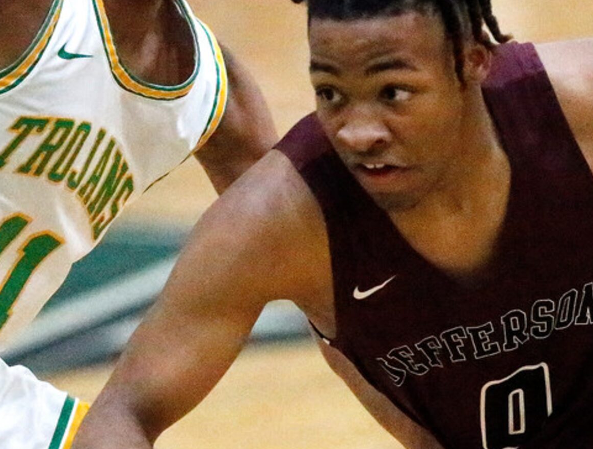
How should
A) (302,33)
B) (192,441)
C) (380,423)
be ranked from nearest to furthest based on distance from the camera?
(380,423) → (192,441) → (302,33)

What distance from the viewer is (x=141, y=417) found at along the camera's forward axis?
6512mm

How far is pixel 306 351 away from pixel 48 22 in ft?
24.0

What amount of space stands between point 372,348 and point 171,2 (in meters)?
1.08

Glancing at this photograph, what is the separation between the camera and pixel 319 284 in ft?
22.2

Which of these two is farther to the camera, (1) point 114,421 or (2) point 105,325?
(2) point 105,325

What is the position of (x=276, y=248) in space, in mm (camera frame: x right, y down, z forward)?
(-33, 39, 6586)

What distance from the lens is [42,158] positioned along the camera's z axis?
7.05m

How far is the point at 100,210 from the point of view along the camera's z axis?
24.3 ft

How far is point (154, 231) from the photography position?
1615cm

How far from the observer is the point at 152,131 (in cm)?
743

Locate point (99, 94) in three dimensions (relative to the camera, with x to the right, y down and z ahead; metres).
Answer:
(-0.35, -0.23, 7.11)

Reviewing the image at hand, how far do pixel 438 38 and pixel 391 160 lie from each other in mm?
205

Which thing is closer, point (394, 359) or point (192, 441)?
point (394, 359)

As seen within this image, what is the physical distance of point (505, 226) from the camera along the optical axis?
267 inches

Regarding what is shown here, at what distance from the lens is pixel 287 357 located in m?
14.1

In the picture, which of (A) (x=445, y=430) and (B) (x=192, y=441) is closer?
(A) (x=445, y=430)

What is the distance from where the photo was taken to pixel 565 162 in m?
6.78

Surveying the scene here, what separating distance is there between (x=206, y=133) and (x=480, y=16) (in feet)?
4.08

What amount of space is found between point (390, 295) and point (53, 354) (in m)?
6.96

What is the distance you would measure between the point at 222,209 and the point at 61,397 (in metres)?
1.15

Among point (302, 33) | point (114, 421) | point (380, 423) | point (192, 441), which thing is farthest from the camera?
point (302, 33)

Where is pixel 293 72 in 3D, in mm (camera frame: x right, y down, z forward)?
(-16, -758, 20236)
